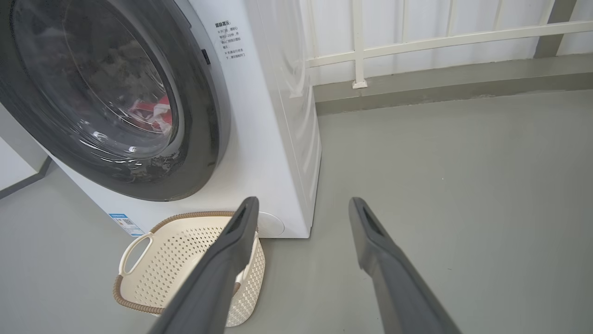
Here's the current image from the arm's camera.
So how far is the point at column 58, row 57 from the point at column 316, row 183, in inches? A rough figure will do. Approx. 26 inches
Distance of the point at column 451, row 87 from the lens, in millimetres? Approx. 987 millimetres
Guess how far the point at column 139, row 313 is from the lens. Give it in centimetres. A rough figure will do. Approx. 54 centimetres
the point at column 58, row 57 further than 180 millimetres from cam Yes
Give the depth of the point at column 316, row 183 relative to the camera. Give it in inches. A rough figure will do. Approx. 28 inches
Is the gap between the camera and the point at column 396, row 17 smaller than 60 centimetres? No
